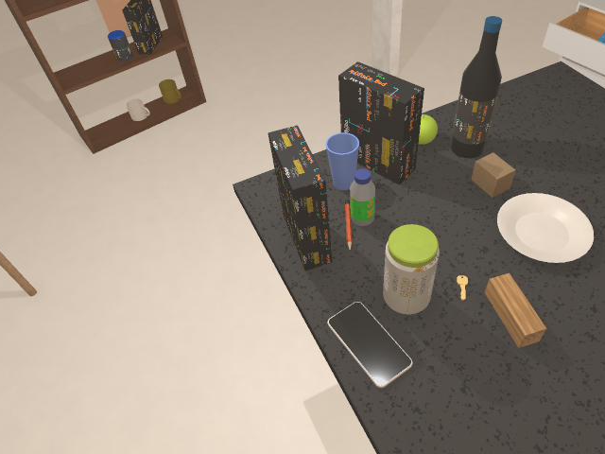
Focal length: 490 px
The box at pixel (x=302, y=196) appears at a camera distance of 77.2 centimeters.
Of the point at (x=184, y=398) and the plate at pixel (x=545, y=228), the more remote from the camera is the point at (x=184, y=398).
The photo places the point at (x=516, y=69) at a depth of 250.0 centimeters.
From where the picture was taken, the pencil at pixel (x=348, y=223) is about 97.4 centimeters away.
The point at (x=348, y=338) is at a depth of 81.2 centimeters.
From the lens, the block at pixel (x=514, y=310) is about 77.5 centimeters away.
